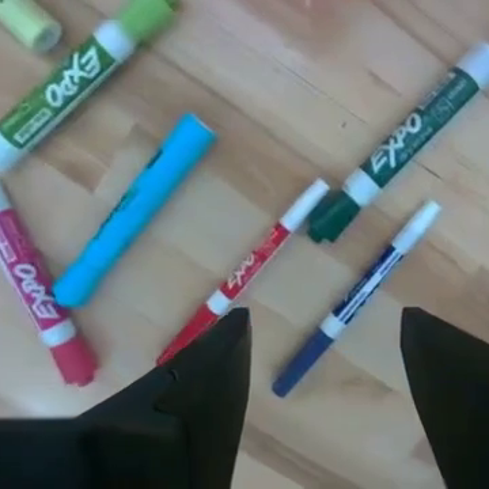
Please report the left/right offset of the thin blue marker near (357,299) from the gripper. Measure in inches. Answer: right: 1.1 in
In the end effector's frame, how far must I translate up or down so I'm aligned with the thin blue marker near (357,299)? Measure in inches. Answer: down: 2.1 in
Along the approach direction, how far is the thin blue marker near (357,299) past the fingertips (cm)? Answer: roughly 11.3 cm
